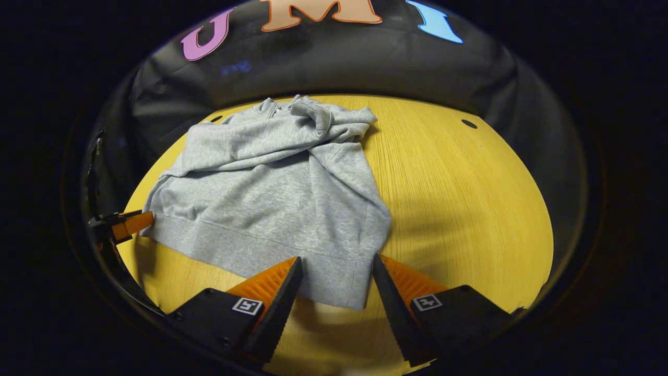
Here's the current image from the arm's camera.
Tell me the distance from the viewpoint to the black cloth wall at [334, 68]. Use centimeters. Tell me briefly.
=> Roughly 39.0 cm.
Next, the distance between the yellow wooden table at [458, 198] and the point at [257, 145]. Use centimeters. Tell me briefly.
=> Best guess: 29.9 cm.
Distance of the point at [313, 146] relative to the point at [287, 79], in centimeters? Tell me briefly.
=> 43.9 cm or so.
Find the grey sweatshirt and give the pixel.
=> [271, 192]
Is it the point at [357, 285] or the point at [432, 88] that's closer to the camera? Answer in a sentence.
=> The closer one is the point at [357, 285].
